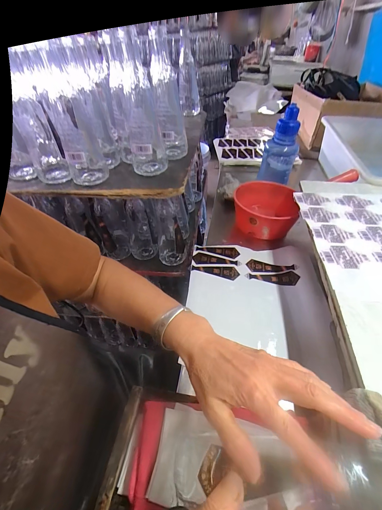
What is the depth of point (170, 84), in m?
0.413
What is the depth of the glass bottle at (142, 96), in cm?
41.0
